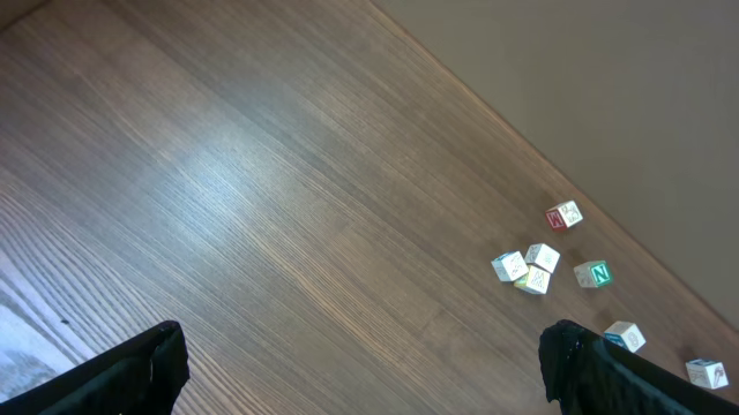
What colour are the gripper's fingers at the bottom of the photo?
The gripper's fingers are black.
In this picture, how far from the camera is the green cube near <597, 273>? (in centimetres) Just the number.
51.5
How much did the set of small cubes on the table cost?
The photo can't show what the cubes cost, so I can't tell.
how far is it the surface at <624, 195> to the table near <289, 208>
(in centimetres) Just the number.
47.5
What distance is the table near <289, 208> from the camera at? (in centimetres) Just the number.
47.7
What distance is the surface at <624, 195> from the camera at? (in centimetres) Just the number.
53.9
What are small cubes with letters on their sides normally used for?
They are normally used for playing and for learning letters or spelling words.
